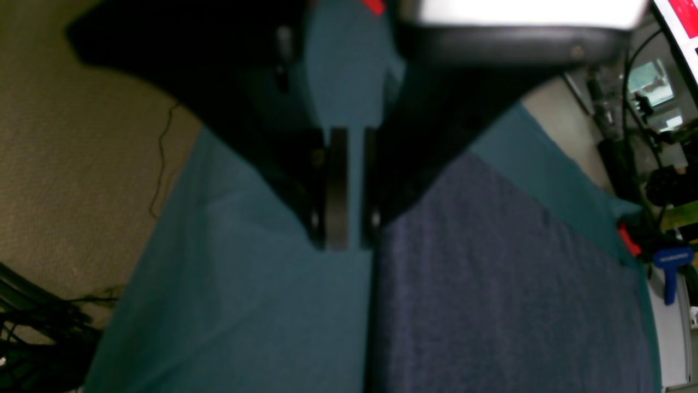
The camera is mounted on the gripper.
1. Estimate the distance from the camera to the spot at pixel <450, 344>.
0.156 metres
2. Is the distance from the camera to the spot at pixel <325, 302> smaller than the distance from the camera to the spot at pixel <648, 352>? (yes/no)
yes
3. When you look at this photo, can you tell me which of the two, the spot at pixel <184, 358> or the spot at pixel <341, 306>, is positioned farther away from the camera that took it?
the spot at pixel <341, 306>
4. In three-dimensional space, how far apart are the spot at pixel <341, 306> and the spot at pixel <298, 231>?
0.038 metres
5. how much farther is the spot at pixel <464, 218> compared to the spot at pixel <298, 231>
0.086 metres
6. Measure how far the spot at pixel <325, 302> and the spot at pixel <184, 358> are from each other.
0.050 metres
